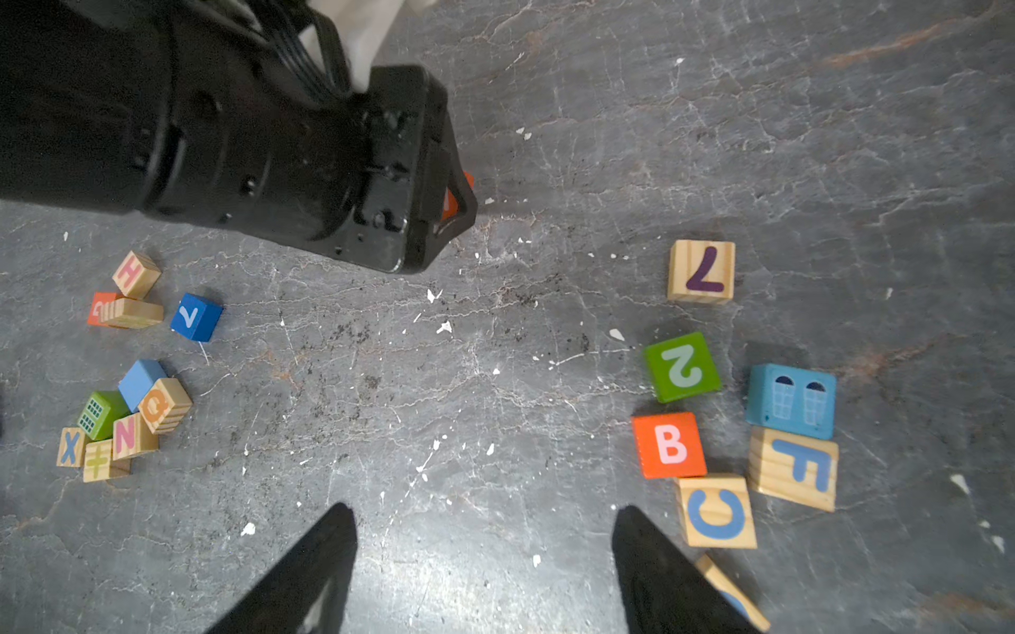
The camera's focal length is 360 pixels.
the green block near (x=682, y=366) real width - 3.1 centimetres
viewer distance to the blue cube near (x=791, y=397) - 17.1 centimetres
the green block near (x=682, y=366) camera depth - 18.9 centimetres
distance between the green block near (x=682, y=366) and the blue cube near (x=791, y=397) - 4.8 centimetres
